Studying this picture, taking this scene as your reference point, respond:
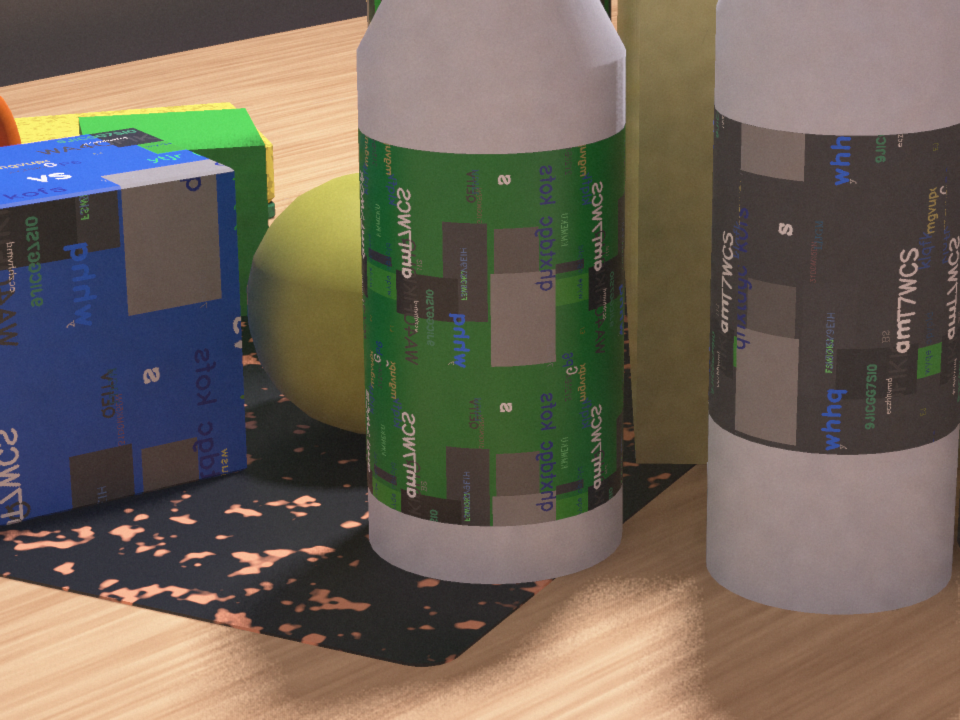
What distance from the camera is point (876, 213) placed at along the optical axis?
0.56 m

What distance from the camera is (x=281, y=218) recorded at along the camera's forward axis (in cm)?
69.4

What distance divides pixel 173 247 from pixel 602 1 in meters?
0.19

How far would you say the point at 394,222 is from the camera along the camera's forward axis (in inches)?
23.16

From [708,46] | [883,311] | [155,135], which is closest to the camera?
[883,311]

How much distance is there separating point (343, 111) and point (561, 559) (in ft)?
1.73

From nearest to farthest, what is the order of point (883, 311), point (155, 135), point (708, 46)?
point (883, 311)
point (708, 46)
point (155, 135)

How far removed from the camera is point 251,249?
0.81 m

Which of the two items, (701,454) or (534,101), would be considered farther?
(701,454)

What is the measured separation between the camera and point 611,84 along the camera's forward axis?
0.58 meters

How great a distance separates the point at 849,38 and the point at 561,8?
2.72 inches

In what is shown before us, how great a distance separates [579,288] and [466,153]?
4.4 centimetres

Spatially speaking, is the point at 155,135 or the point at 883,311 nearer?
the point at 883,311

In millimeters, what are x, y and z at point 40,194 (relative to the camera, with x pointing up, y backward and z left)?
(42, -631, 111)

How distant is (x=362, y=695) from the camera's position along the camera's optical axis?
1.809 ft

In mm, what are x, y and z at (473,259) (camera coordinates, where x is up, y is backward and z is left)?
(23, -581, 2)

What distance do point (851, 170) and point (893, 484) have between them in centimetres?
7.6

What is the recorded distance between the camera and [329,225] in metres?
0.68

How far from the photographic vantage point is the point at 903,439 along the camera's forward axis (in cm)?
57.8

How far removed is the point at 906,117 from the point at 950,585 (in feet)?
0.40

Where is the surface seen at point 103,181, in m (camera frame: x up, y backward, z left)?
(0.046, -0.643, 0.096)

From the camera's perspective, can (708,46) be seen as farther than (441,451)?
Yes

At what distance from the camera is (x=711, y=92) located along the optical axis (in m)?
0.65
